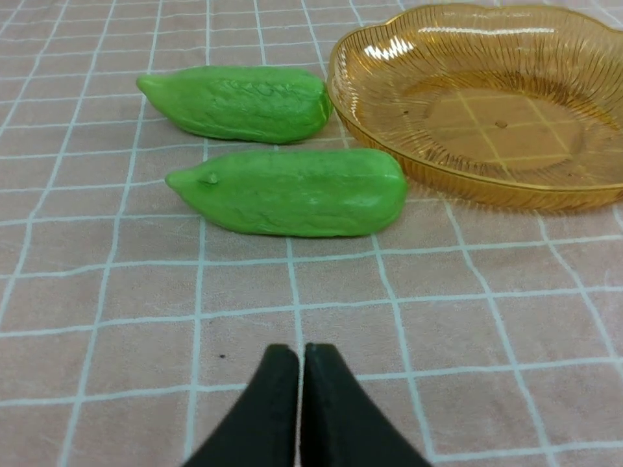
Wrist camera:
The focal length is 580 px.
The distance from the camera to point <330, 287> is 29.8 centimetres.
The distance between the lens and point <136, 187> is 35.6 centimetres.
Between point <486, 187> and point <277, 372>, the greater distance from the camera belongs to point <486, 187>.
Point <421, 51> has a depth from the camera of 45.7 centimetres.
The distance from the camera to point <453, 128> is 41.1 centimetres.
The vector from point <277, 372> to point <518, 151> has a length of 33.4 centimetres.
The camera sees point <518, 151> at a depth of 39.2 centimetres.
